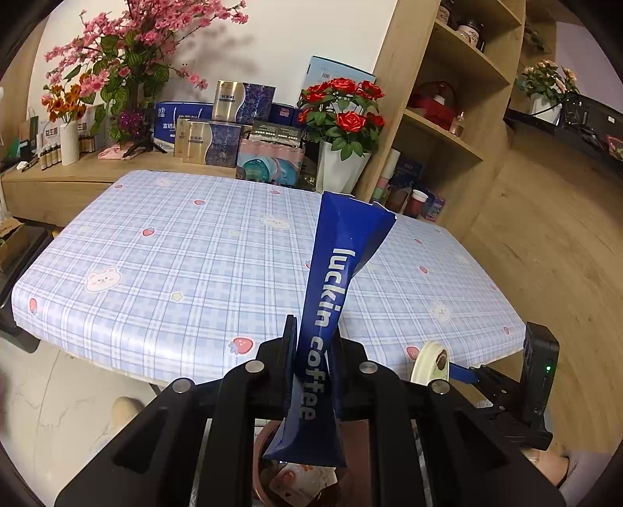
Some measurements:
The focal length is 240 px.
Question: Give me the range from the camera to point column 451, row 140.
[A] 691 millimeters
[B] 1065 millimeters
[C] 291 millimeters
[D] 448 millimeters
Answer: A

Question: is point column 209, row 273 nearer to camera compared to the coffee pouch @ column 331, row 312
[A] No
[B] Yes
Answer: A

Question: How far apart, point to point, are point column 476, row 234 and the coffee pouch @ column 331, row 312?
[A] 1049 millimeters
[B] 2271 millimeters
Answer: A

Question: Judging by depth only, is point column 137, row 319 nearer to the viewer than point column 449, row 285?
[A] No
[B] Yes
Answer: B

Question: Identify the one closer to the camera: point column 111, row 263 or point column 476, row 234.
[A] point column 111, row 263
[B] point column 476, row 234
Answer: A

